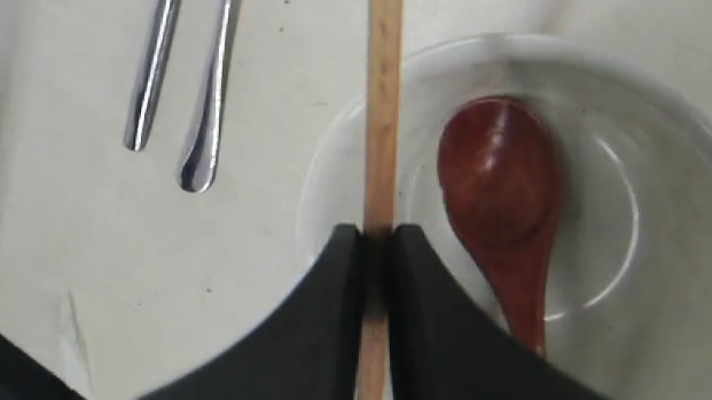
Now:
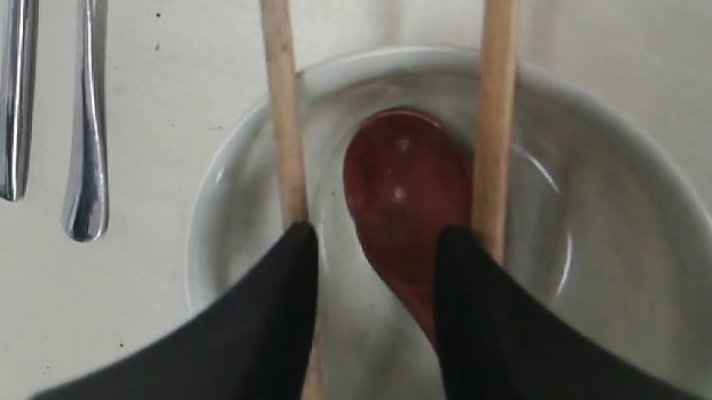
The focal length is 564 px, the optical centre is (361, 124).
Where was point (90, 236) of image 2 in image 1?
[196, 188]
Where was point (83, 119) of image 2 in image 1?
[207, 86]
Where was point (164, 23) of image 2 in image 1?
[291, 9]
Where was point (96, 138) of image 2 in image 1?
[216, 102]
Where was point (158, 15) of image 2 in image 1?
[287, 1]
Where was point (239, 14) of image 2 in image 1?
[358, 6]
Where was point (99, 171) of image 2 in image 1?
[214, 131]
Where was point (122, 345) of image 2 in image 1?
[209, 291]
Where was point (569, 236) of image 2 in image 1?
[636, 225]
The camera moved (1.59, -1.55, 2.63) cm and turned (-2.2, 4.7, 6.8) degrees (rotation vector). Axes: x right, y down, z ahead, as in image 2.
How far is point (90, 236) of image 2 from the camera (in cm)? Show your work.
In image 1: (196, 188)
Lens distortion: small
Without the rotation = (196, 188) rotated by (2.2, -4.7, -6.8) degrees = (153, 190)
Shift in x = 153 - 90 = 63 px
Pixels from centre = 153 - 361 = -208 px
Depth = (focal length * move right - pixels from centre * move ahead) / shift = (564 * 1.59 - (-208) * 2.63) / 63 = (896.76 - (-547.04)) / 63 = 1443.8 / 63 = 22.9 cm
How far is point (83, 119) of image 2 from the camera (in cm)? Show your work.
In image 1: (207, 86)
Lens distortion: small
Without the rotation = (207, 86) rotated by (2.2, -4.7, -6.8) degrees = (151, 85)
Shift in x = 151 - 83 = 68 px
Pixels from centre = 151 - 361 = -210 px
Depth = (focal length * move right - pixels from centre * move ahead) / shift = (564 * 1.59 - (-210) * 2.63) / 68 = (896.76 - (-552.3)) / 68 = 1449.06 / 68 = 21.3 cm
